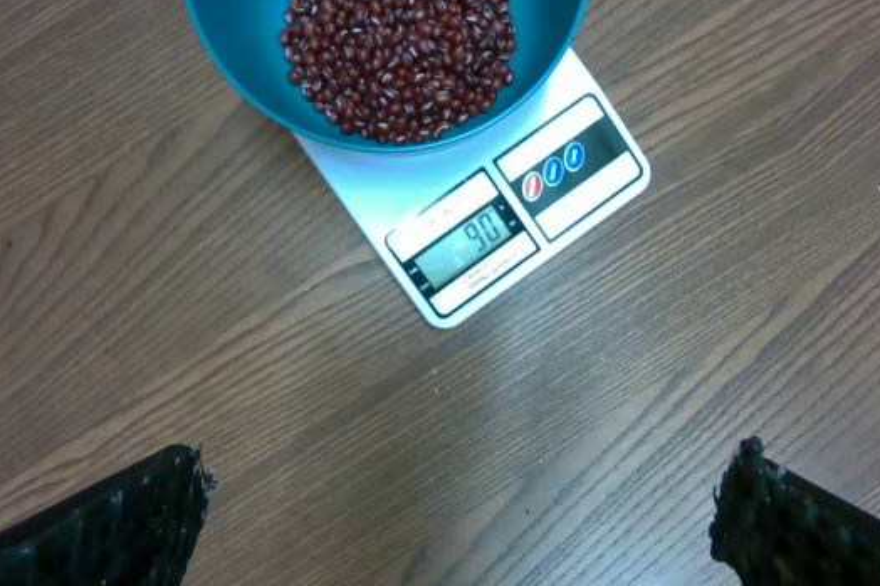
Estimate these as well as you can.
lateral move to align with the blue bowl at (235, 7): Left 108 millimetres
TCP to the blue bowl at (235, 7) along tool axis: 208 millimetres
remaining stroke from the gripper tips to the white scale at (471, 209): 217 millimetres
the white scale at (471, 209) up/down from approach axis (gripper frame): Down 22 millimetres
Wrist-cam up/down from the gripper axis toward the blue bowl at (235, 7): Up
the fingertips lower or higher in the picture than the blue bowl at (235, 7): Lower
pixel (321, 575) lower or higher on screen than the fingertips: Lower
